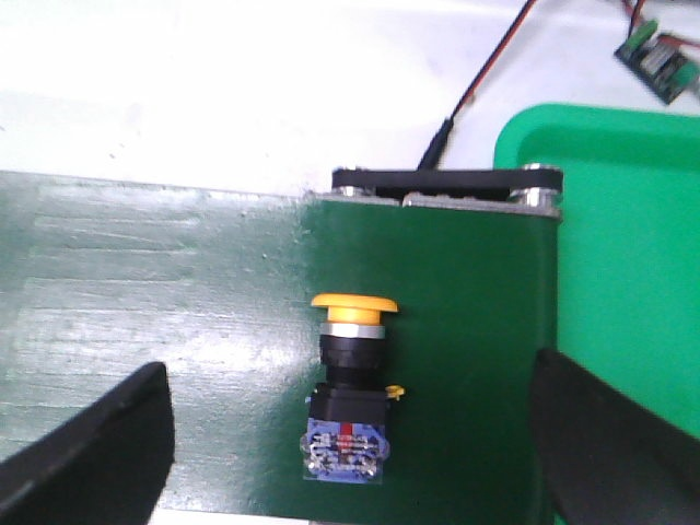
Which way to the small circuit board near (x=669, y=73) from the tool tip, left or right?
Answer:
right
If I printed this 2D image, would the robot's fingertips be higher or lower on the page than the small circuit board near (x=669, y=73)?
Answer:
lower
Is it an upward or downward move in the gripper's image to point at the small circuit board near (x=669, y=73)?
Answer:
up
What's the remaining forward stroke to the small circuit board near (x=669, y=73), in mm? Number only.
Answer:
269
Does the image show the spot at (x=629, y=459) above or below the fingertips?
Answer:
below
